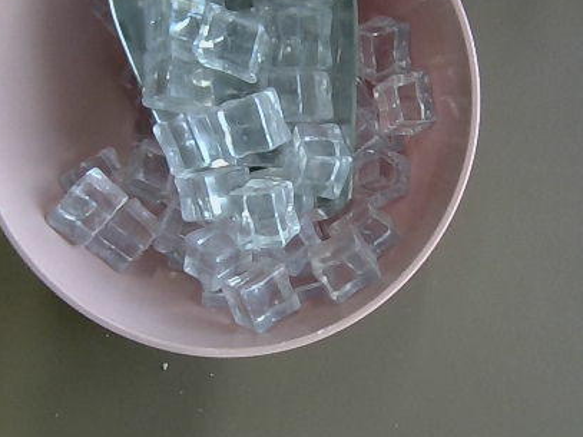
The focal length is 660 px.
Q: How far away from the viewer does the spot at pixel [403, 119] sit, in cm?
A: 29.9 cm
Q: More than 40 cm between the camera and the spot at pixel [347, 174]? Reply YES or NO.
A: NO
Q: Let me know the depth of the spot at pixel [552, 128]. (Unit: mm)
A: 350 mm
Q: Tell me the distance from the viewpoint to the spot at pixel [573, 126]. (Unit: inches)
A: 13.7 in
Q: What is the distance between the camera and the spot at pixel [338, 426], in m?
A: 0.358 m
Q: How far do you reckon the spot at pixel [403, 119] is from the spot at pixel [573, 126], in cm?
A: 11.3 cm
